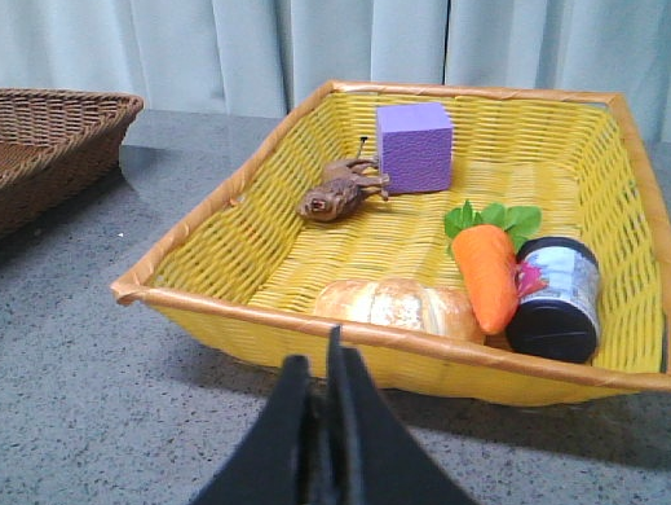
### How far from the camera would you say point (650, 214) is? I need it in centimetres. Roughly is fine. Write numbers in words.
forty centimetres

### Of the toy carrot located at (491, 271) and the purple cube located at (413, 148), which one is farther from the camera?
the purple cube

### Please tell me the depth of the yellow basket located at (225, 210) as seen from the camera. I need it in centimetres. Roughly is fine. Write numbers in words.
forty-five centimetres

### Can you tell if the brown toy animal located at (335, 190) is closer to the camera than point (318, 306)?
no

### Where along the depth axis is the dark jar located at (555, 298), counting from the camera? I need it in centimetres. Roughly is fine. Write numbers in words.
thirty-five centimetres

